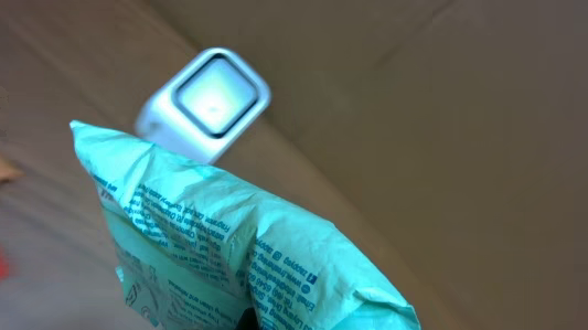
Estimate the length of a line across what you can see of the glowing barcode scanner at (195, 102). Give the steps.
Actual span ≈ 9.1 cm
Opposite edges: (172, 78), (234, 141)
Span in the image = sqrt((234 - 172)^2 + (141 - 78)^2) = 88 px
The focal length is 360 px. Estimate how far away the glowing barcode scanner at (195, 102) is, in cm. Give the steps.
Depth = focal length * actual span / span in the image = 360 * 9.1 / 88 = 37.2 cm
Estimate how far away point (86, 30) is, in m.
0.421
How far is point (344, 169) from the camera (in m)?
0.505
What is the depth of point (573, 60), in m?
0.296
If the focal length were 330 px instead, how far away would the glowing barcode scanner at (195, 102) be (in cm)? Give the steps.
Depth = focal length * actual span / span in the image = 330 * 9.1 / 88 = 34.1 cm
